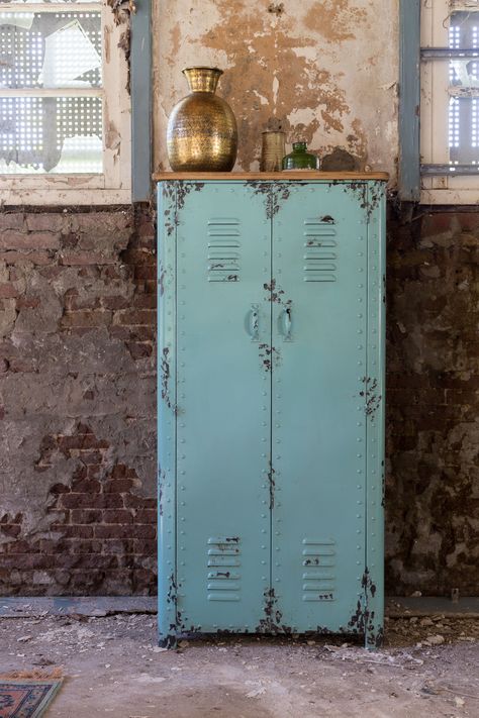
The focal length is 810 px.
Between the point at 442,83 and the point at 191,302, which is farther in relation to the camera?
the point at 442,83

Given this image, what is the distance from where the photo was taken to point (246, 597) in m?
3.21

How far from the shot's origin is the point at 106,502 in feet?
12.5

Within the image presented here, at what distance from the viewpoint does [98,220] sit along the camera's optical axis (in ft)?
12.4

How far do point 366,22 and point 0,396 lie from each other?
244 centimetres

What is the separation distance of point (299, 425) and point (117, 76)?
1876 mm

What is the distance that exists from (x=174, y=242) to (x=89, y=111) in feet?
3.43

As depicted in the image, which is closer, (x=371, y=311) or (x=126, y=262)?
(x=371, y=311)

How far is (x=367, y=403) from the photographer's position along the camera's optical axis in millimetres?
3195

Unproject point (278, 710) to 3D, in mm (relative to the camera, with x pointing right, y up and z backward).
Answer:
(131, -1187, -2717)

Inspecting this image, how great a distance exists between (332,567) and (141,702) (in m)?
0.90

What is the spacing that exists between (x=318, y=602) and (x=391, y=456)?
0.87 meters

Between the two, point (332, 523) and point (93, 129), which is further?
point (93, 129)

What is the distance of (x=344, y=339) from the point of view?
3193 mm

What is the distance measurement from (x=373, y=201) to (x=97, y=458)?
1.74 meters

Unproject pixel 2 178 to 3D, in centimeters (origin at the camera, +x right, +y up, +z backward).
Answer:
(-112, 85, -380)

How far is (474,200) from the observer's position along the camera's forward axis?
377 centimetres

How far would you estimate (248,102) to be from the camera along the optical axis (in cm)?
376

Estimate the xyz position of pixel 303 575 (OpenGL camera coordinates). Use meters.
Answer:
(0.26, -0.86, -3.21)

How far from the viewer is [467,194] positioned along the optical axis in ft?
12.4

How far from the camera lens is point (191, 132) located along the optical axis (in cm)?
329
